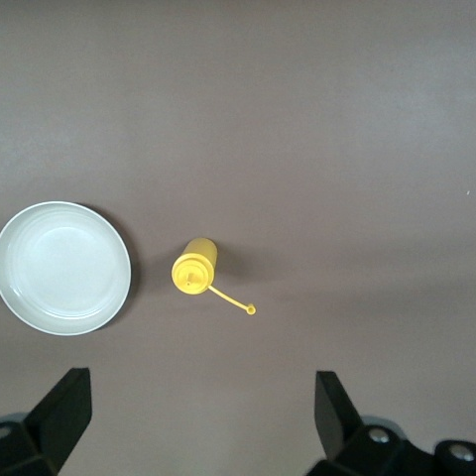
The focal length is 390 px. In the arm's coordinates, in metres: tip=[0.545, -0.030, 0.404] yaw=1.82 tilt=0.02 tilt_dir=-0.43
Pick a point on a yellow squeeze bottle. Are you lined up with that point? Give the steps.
Yellow squeeze bottle: pixel (194, 267)
Spot straight below the gripper: (224, 244)
Error right in the picture: about -0.029 m
Error up in the picture: about -0.004 m
Picture right, in the arm's axes = (cos(yaw), sin(yaw)) = (cos(1.82), sin(1.82)) = (-0.247, 0.969)
Picture up, in the arm's axes = (-sin(yaw), cos(yaw)) = (-0.969, -0.247)
Move = error right * picture right + error up * picture up = -0.029 * (-0.247, 0.969) + (-0.004) * (-0.969, -0.247) = (0.011, -0.027) m
New position = tip + move = (0.545, -0.030) + (0.011, -0.027) = (0.556, -0.057) m
Distance to move = sqrt(0.011^2 + (-0.027)^2) = 0.029 m
Lined up (within 0.02 m)? 0.029 >= 0.02, so no
